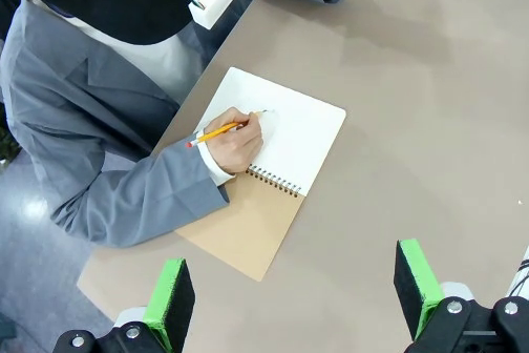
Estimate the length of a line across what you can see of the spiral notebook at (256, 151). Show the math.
Physical size ≈ 28.1 cm
Endpoints: (208, 252), (287, 88)
Apparent size = √((287 − 208)² + (252 − 88)²) = 182 px
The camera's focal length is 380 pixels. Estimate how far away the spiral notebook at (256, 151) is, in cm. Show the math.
Depth = focal length × physical size / apparent size = 380 × 28.1 / 182 = 58.7 cm
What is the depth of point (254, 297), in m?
0.521
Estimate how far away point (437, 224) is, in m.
0.489
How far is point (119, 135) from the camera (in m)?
0.629
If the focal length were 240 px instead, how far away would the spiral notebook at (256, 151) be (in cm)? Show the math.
Depth = focal length × physical size / apparent size = 240 × 28.1 / 182 = 37.1 cm
